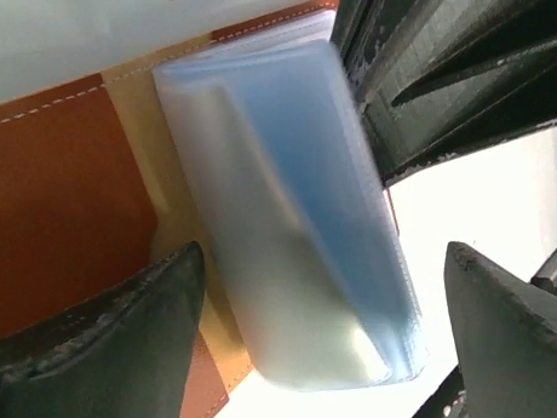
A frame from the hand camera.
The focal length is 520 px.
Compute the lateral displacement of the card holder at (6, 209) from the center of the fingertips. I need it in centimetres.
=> That's 6.2 centimetres left.
